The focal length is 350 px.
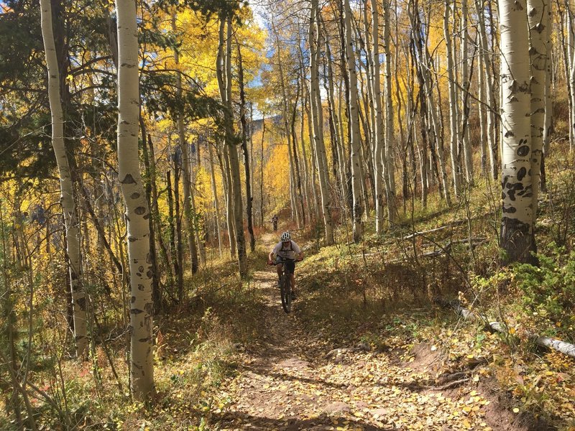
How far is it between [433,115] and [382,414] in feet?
38.2

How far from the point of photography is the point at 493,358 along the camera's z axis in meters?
3.54

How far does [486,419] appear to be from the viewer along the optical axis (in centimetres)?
305

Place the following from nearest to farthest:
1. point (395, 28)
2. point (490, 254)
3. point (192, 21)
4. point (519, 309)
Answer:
point (519, 309)
point (490, 254)
point (192, 21)
point (395, 28)

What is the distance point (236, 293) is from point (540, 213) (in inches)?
270

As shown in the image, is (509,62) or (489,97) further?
(489,97)

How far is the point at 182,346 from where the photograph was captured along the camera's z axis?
5895 millimetres

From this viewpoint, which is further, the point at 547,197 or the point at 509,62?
the point at 547,197

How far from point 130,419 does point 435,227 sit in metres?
8.69

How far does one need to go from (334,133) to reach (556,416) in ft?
50.4

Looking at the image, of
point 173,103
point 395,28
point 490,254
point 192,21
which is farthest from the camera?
point 395,28

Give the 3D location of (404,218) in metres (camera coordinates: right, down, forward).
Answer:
(4.32, 0.09, 12.80)

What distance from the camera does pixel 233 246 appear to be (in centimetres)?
1609

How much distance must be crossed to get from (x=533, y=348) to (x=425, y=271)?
2777 mm

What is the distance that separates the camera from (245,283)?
32.6ft

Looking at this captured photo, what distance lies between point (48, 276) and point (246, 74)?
38.0 ft

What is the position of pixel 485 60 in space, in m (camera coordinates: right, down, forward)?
(6.20, -4.85, 10.84)

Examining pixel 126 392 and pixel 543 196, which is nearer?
pixel 126 392

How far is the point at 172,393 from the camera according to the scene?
4.05 metres

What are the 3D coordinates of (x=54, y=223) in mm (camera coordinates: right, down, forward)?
(-4337, 154, 6453)

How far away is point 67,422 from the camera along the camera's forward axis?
10.3 ft

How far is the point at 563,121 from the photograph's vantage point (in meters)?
19.8

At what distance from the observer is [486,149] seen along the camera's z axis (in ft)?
78.4
